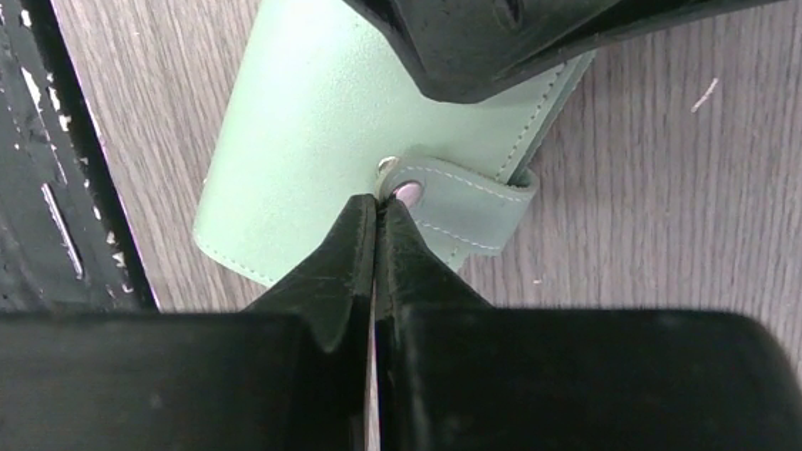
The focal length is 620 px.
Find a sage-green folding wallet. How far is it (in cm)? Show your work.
Position in the image: (336, 134)
Edge pixels: (229, 104), (527, 203)
Size in pixels = sqrt((527 - 229)^2 + (203 - 104)^2) = 314 px
True size ≈ 7.8 cm
Distance from the camera = focal length * true size / size in pixels = 620 * 7.8 / 314 = 15.4 cm
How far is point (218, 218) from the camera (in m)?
0.165
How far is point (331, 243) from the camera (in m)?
0.108
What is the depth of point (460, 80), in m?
0.120
